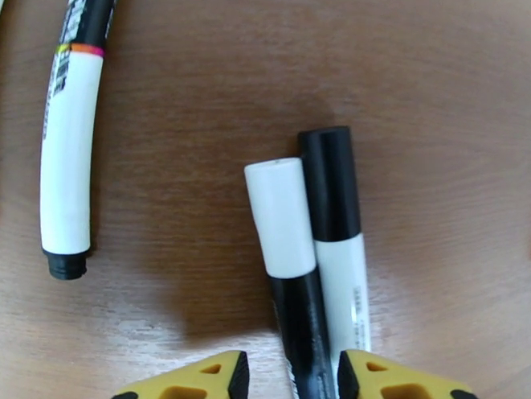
* **gap fingertips the cap at (330, 179) (cm):** 5.2
